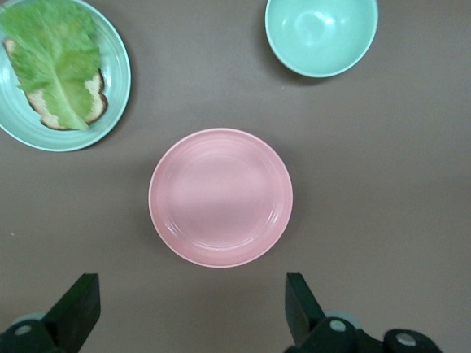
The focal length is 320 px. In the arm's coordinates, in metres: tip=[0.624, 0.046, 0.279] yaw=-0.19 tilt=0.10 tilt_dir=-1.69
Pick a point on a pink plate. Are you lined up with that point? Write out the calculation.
Pink plate: at (220, 186)
Spot straight below the gripper: (204, 167)
Offset right in the image ≈ 0.023 m
Offset up in the image ≈ -0.029 m
Image right, in the arm's axes = (cos(yaw), sin(yaw)) = (cos(-0.19), sin(-0.19)) = (0.982, -0.189)
Image up, in the arm's axes = (-sin(yaw), cos(yaw)) = (0.189, 0.982)
Move = offset right * image right + offset up * image up = 0.023 * (0.982, -0.189) + (-0.029) * (0.189, 0.982) = (0.017, -0.033) m
New position = tip + move = (0.624, 0.046) + (0.017, -0.033) = (0.641, 0.013) m
Length of the move = sqrt(0.017^2 + (-0.033)^2) = 0.037 m
Lined up (within 0.02 m)? 0.037 >= 0.02, so no
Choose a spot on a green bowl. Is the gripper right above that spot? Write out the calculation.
Green bowl: at (321, 13)
Spot straight below the gripper: (204, 167)
Offset right in the image ≈ 0.158 m
Offset up in the image ≈ 0.202 m
Image right, in the arm's axes = (cos(yaw), sin(yaw)) = (cos(-0.19), sin(-0.19)) = (0.982, -0.189)
Image up, in the arm's axes = (-sin(yaw), cos(yaw)) = (0.189, 0.982)
Move = offset right * image right + offset up * image up = 0.158 * (0.982, -0.189) + 0.202 * (0.189, 0.982) = (0.193, 0.169) m
New position = tip + move = (0.624, 0.046) + (0.193, 0.169) = (0.817, 0.215) m
Length of the move = sqrt(0.193^2 + 0.169^2) = 0.257 m
Lined up (within 0.02 m)? 0.257 >= 0.02, so no
